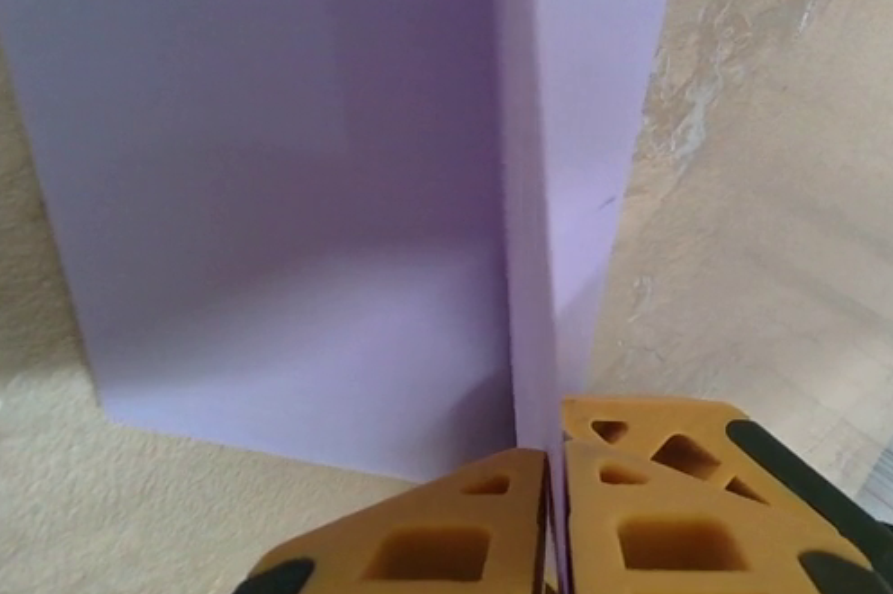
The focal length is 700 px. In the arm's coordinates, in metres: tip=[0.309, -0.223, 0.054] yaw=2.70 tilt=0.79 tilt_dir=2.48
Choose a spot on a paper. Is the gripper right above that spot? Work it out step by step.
Paper: at (260, 15)
Going straight down, the gripper lands at: (390, 331)
Offset right in the picture ≈ -0.010 m
Offset up in the picture ≈ 0.055 m
Picture right, in the arm's axes = (cos(yaw), sin(yaw)) = (cos(2.70), sin(2.70)) = (-0.904, 0.427)
Picture up, in the arm's axes = (-sin(yaw), cos(yaw)) = (-0.427, -0.904)
Move = offset right × picture right + offset up × picture up = -0.010 × (-0.904, 0.427) + 0.055 × (-0.427, -0.904) = (-0.014, -0.054) m
Target = tip + move = (0.309, -0.223) + (-0.014, -0.054) = (0.295, -0.277) m
Distance to move = √((-0.014)² + (-0.054)²) = 0.056 m
Lined up (within 0.02 m)? 0.056 ≥ 0.02, so no
